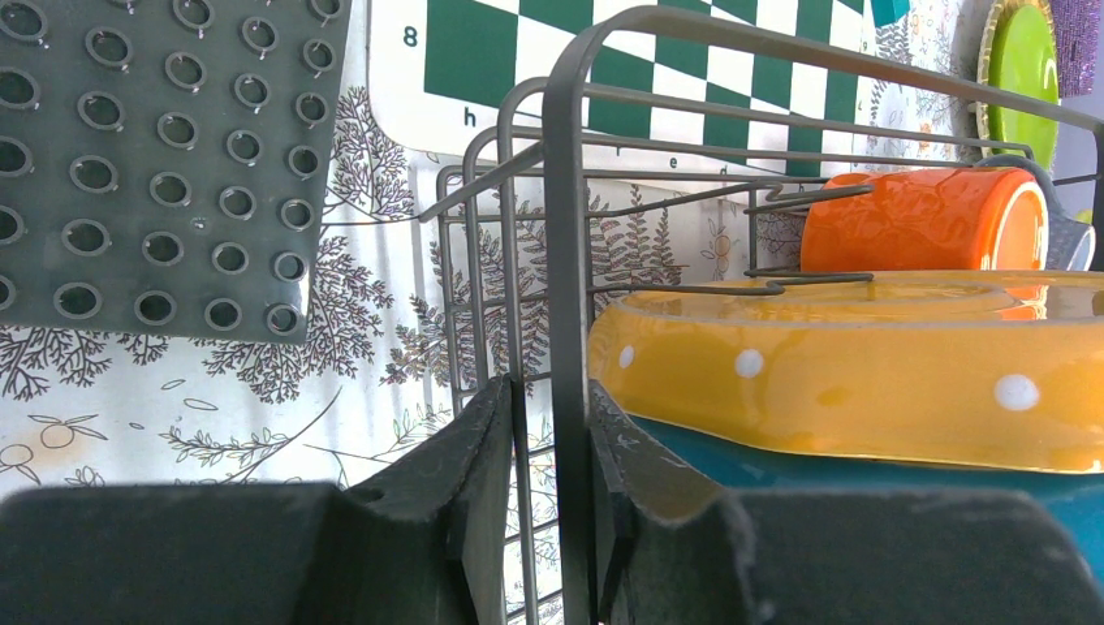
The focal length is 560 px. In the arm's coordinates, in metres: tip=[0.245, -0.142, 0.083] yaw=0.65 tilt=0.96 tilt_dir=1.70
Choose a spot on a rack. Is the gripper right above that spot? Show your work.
Rack: at (557, 142)
Spot straight below the gripper: (432, 354)
Offset right in the picture ≈ -0.025 m, ignoring height (the point only appears right of the landing spot because of the viewpoint)
Offset up in the picture ≈ 0.054 m
Picture right, in the arm's axes = (cos(yaw), sin(yaw)) = (cos(0.65), sin(0.65)) = (0.796, 0.605)
Picture up, in the arm's axes = (-sin(yaw), cos(yaw)) = (-0.605, 0.796)
Move = offset right × picture right + offset up × picture up = -0.025 × (0.796, 0.605) + 0.054 × (-0.605, 0.796) = (-0.053, 0.028) m
New position = tip + move = (0.245, -0.142) + (-0.053, 0.028) = (0.192, -0.114) m
Length of the move = √((-0.053)² + 0.028²) = 0.060 m
Lined up (within 0.02 m)? 0.060 ≥ 0.02, so no
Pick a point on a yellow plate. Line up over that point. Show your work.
Yellow plate: at (922, 365)
Spot straight below the gripper: (432, 354)
Offset right in the picture ≈ 0.038 m
Offset up in the picture ≈ 0.014 m
Picture right, in the arm's axes = (cos(yaw), sin(yaw)) = (cos(0.65), sin(0.65)) = (0.796, 0.605)
Picture up, in the arm's axes = (-sin(yaw), cos(yaw)) = (-0.605, 0.796)
Move = offset right × picture right + offset up × picture up = 0.038 × (0.796, 0.605) + 0.014 × (-0.605, 0.796) = (0.022, 0.034) m
New position = tip + move = (0.245, -0.142) + (0.022, 0.034) = (0.267, -0.108) m
Length of the move = √(0.022² + 0.034²) = 0.040 m
Lined up already (within 0.02 m)? 0.040 ≥ 0.02, so no
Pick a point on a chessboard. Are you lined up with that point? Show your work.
Chessboard: at (457, 48)
Spot straight below the gripper: (432, 354)
Offset right in the picture ≈ 0.009 m
Offset up in the picture ≈ 0.113 m
Picture right, in the arm's axes = (cos(yaw), sin(yaw)) = (cos(0.65), sin(0.65)) = (0.796, 0.605)
Picture up, in the arm's axes = (-sin(yaw), cos(yaw)) = (-0.605, 0.796)
Move = offset right × picture right + offset up × picture up = 0.009 × (0.796, 0.605) + 0.113 × (-0.605, 0.796) = (-0.061, 0.095) m
New position = tip + move = (0.245, -0.142) + (-0.061, 0.095) = (0.184, -0.047) m
Length of the move = √((-0.061)² + 0.095²) = 0.113 m
Lined up (within 0.02 m)? 0.113 ≥ 0.02, so no
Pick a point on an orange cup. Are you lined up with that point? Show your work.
Orange cup: at (940, 218)
Spot straight below the gripper: (432, 354)
Offset right in the picture ≈ 0.211 m
Offset up in the picture ≈ 0.057 m
Picture right, in the arm's axes = (cos(yaw), sin(yaw)) = (cos(0.65), sin(0.65)) = (0.796, 0.605)
Picture up, in the arm's axes = (-sin(yaw), cos(yaw)) = (-0.605, 0.796)
Move = offset right × picture right + offset up × picture up = 0.211 × (0.796, 0.605) + 0.057 × (-0.605, 0.796) = (0.133, 0.173) m
New position = tip + move = (0.245, -0.142) + (0.133, 0.173) = (0.378, 0.031) m
Length of the move = √(0.133² + 0.173²) = 0.218 m
Lined up (within 0.02 m)? 0.218 ≥ 0.02, so no
